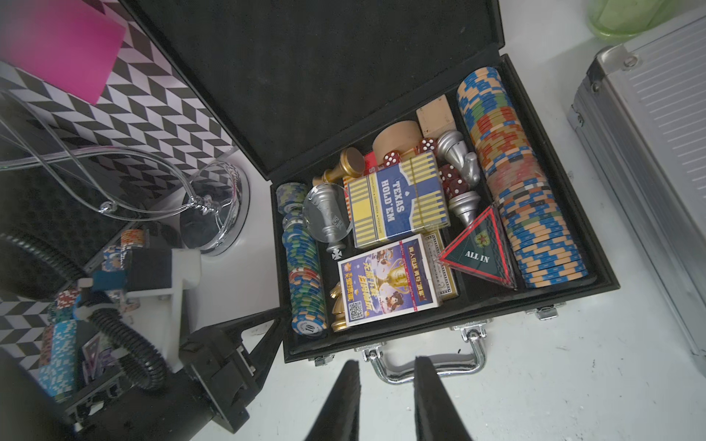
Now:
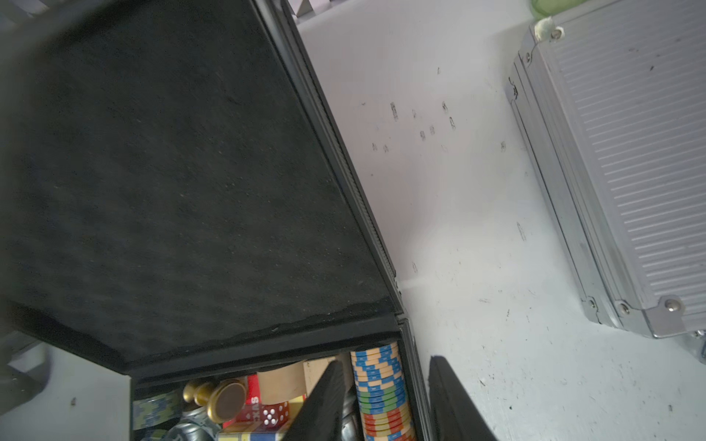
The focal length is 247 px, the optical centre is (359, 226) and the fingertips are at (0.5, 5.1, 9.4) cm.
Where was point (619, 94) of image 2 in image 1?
out of view
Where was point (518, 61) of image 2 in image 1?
[583, 90]
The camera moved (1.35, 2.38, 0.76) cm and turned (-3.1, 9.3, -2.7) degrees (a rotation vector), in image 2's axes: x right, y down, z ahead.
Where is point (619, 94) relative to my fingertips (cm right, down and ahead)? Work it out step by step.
In image 1: out of view, so can't triangulate
Depth ≈ 14.9 cm
Right of the camera ≈ 15.7 cm
Down from the camera ≈ -7.5 cm
From the fingertips = (right, down, depth) - fingertips = (15.7, -7.5, 14.9) - (0.5, 5.1, 9.4) = (15.2, -12.6, 5.5) cm
Would the fingertips close on that exact spot? no
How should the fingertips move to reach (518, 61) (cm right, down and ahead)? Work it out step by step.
In image 1: (583, 90)
Lens distortion: small, but non-square pixels can throw off triangulation
Depth ≈ 20.4 cm
Right of the camera ≈ 13.1 cm
Down from the camera ≈ -12.8 cm
From the fingertips = (right, down, depth) - fingertips = (13.1, -12.8, 20.4) - (0.5, 5.1, 9.4) = (12.6, -17.9, 11.0) cm
Would the fingertips close on that exact spot? no
